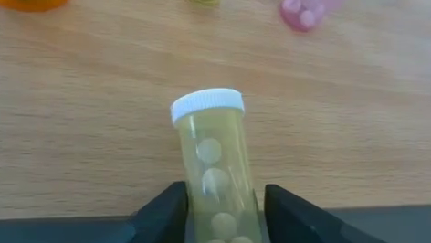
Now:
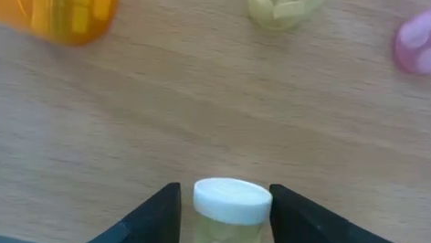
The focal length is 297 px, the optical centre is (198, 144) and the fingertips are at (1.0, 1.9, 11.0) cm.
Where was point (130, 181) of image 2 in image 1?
[111, 126]
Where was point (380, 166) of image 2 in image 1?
[310, 89]
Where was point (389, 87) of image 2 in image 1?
[291, 39]
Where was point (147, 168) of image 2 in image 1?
[126, 112]
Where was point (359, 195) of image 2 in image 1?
[303, 114]
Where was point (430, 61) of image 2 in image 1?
[308, 19]
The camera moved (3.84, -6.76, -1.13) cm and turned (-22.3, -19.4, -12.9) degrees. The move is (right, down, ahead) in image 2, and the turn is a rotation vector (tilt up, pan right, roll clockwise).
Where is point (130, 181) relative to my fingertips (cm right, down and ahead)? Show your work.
Same point in image 1: (111, 126)
Lens distortion: small
With the camera's turn undone = (111, 126) rotated by (22.3, 19.4, 12.9) degrees = (231, -6)
Shift in y = -6 - 181 = -187 px
Pixels from centre = -6 - 144 = -150 px
Depth = (focal length * move down - pixels from centre * move ahead) / shift = (297 * (-6.76) - (-150) * (-1.13)) / (-187) = (-2007.72 - 169.5) / (-187) = -2177.22 / (-187) = 11.6 cm
Right of the camera = (x - centre x) * depth / focal length = (130 - 198) * 11.6 / 297 = -2.7 cm
Down from the camera = (y - centre y) * depth / focal length = (181 - 144) * 11.6 / 297 = 1.4 cm
Offset = (right, down, depth) - fingertips = (-2.7, 1.4, 11.6) - (1.0, 1.9, 11.0) = (-3.7, -0.5, 0.6) cm
Between the fingers? maybe
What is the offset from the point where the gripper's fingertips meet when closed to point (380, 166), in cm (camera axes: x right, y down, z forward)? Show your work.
Same point in image 1: (310, 89)
Lens distortion: small
With the camera's turn undone = (310, 89) rotated by (22.3, 19.4, 12.9) degrees = (516, -26)
Shift in y = -26 - 166 = -192 px
Pixels from centre = -26 - 144 = -170 px
Depth = (focal length * move down - pixels from centre * move ahead) / shift = (297 * (-6.76) - (-170) * (-1.13)) / (-192) = (-2007.72 - 192.1) / (-192) = -2199.82 / (-192) = 11.5 cm
Right of the camera = (x - centre x) * depth / focal length = (380 - 198) * 11.5 / 297 = 7.0 cm
Down from the camera = (y - centre y) * depth / focal length = (166 - 144) * 11.5 / 297 = 0.9 cm
Offset = (right, down, depth) - fingertips = (7.0, 0.9, 11.5) - (1.0, 1.9, 11.0) = (6.0, -1.0, 0.5) cm
Between the fingers? no
